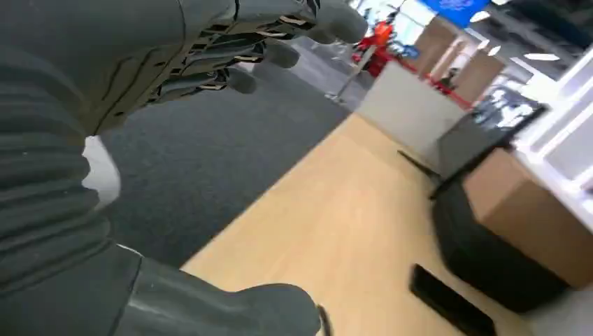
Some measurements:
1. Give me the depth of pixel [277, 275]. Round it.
39 centimeters
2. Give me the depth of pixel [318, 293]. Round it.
40 centimeters
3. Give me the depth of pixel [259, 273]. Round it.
37 centimeters
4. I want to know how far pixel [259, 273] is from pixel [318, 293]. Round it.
9 centimeters
